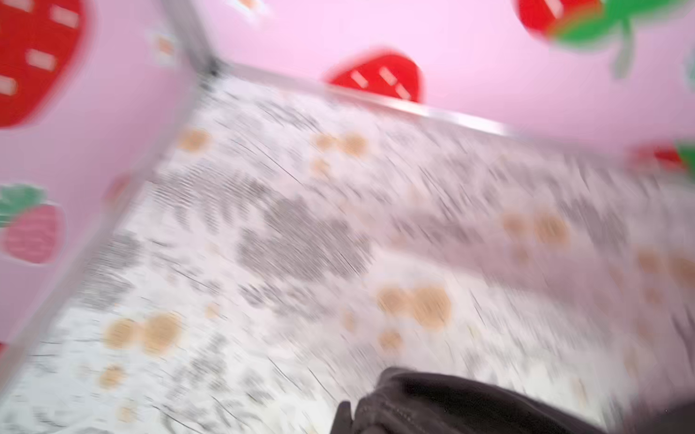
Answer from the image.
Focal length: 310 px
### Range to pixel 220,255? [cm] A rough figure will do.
35 centimeters

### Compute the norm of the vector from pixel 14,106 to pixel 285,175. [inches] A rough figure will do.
10 inches

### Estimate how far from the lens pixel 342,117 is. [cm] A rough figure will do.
45 centimeters

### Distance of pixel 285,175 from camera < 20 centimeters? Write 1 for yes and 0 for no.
0

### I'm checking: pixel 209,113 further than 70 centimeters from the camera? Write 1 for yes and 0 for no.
0

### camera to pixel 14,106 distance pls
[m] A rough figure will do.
0.33 meters

